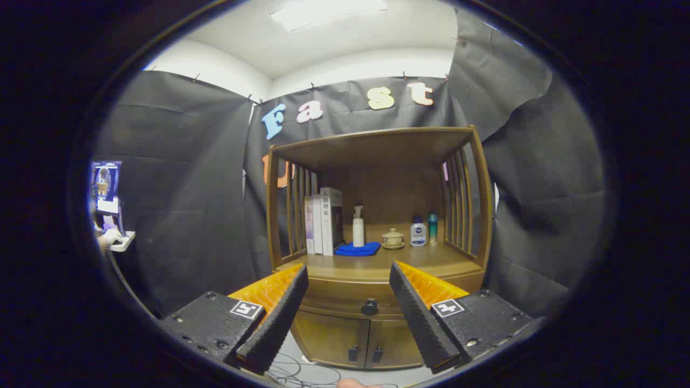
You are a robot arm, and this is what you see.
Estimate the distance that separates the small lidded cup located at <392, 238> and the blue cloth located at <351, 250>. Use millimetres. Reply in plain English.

Measured point to point, the small lidded cup located at <392, 238> and the blue cloth located at <351, 250> are 153 mm apart.

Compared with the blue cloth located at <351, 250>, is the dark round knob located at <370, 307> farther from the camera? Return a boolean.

false

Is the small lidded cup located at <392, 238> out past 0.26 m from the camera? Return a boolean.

true

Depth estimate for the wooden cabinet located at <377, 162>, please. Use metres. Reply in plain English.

Relative to the camera, the wooden cabinet located at <377, 162> sits at a depth of 0.617 m.

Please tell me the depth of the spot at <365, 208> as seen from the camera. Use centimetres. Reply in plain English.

The distance from the camera to the spot at <365, 208> is 69.8 cm.

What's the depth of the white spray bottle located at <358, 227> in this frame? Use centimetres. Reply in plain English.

In camera coordinates, the white spray bottle located at <358, 227> has a depth of 64.9 cm.

